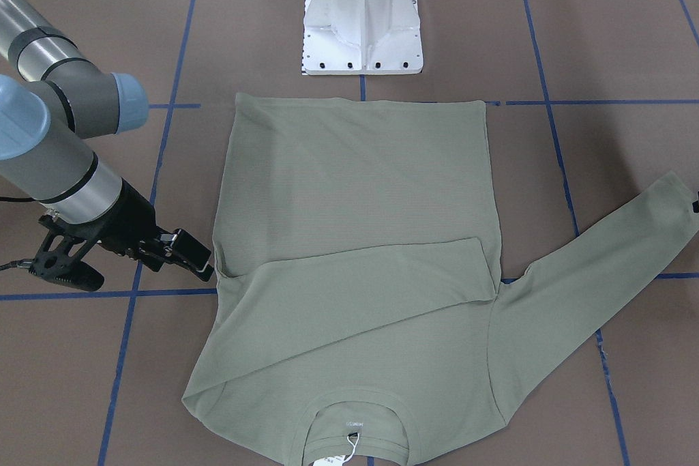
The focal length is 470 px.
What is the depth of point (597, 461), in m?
0.726
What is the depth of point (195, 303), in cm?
80.9
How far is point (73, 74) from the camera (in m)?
0.580
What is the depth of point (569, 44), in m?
1.102
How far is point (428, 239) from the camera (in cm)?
87.5
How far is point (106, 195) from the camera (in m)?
0.509
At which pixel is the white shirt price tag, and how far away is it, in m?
(333, 460), 0.716 m
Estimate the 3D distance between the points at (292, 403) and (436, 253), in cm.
34.9
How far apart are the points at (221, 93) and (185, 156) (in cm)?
16.3
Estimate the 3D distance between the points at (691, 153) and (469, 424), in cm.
72.6
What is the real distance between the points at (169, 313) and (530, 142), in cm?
75.9
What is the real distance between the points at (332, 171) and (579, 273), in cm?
49.9
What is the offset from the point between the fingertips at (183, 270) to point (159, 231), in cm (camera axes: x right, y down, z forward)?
1.2, -5.7, -9.3
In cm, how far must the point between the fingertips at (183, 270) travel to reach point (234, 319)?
14.6
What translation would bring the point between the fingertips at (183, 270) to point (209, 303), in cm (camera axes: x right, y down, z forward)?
-1.9, 7.0, 13.8
